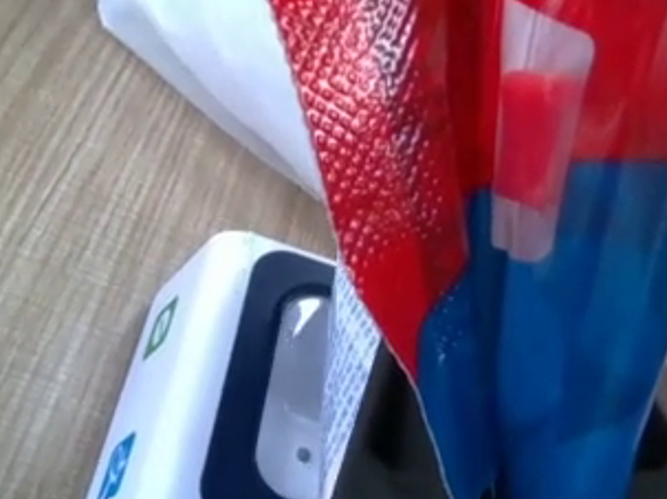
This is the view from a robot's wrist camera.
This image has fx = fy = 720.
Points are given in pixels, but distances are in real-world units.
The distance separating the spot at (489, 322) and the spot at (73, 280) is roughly 20.8 centimetres.
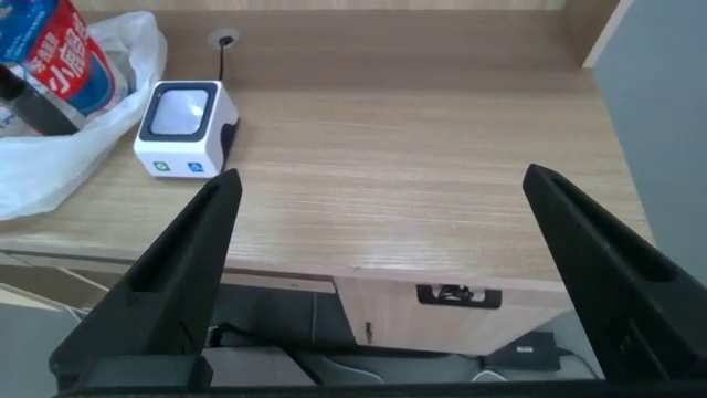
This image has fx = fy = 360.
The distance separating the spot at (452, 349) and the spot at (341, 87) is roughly 67.1 centimetres.
